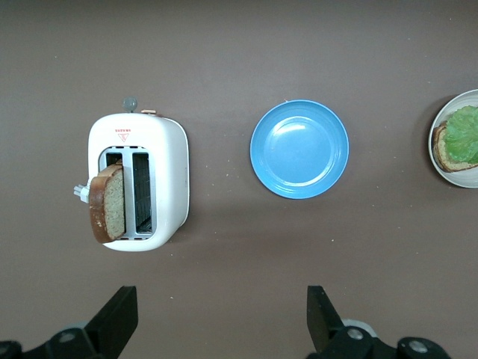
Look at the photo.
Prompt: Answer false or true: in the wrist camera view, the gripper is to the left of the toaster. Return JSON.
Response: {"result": "false"}

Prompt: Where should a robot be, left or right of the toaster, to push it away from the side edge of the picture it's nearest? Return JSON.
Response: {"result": "left"}

